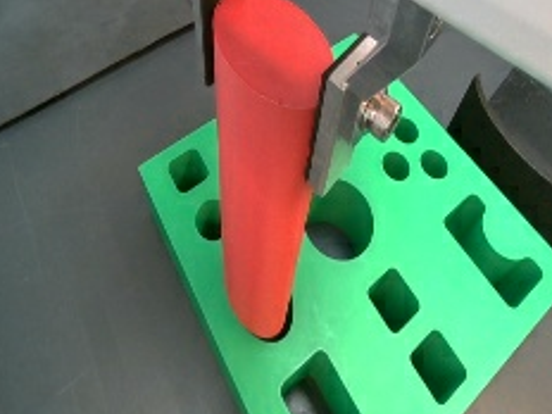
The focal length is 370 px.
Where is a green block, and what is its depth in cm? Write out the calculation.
Position in the image: (460, 322)
Edges: (217, 344), (518, 212)
Size in pixels = sqrt((518 - 217)^2 + (344 - 212)^2) = 329 px
Physical size ≈ 23.3 cm
Distance from the camera = focal length * physical size / size in pixels = 370 * 23.3 / 329 = 26.2 cm
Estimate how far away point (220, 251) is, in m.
0.26
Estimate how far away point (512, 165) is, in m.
0.30
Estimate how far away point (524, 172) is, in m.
0.29
